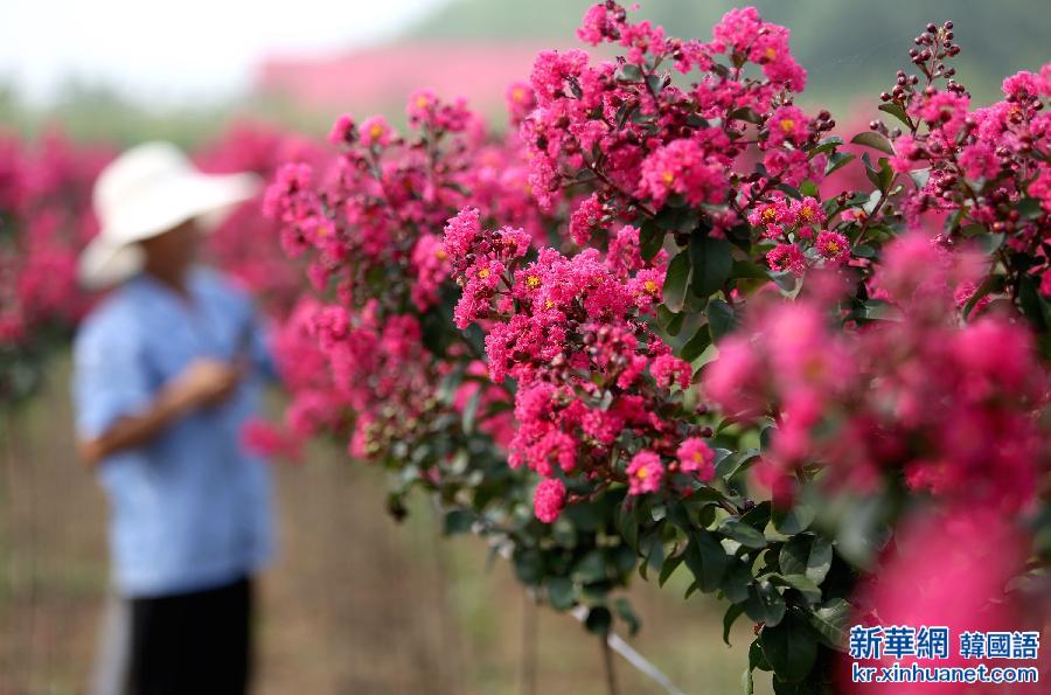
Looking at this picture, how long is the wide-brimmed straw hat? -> 1.1 ft
